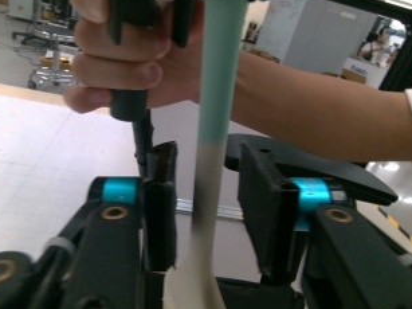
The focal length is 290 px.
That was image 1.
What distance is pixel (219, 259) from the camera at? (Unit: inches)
10.9

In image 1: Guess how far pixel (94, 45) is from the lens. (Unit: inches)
5.6

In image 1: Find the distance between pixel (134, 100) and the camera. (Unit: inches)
6.9

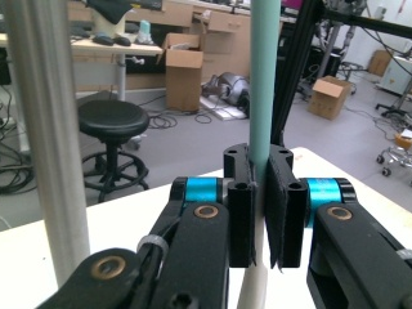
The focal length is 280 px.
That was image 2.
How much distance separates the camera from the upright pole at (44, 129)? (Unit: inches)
4.7

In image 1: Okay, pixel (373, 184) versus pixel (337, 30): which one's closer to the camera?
pixel (373, 184)

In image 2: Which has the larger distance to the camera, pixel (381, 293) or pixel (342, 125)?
pixel (342, 125)

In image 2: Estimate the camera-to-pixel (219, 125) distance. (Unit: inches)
92.1

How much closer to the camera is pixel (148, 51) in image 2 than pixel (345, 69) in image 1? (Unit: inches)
90.0

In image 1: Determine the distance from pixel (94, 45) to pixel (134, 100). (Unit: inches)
1.7

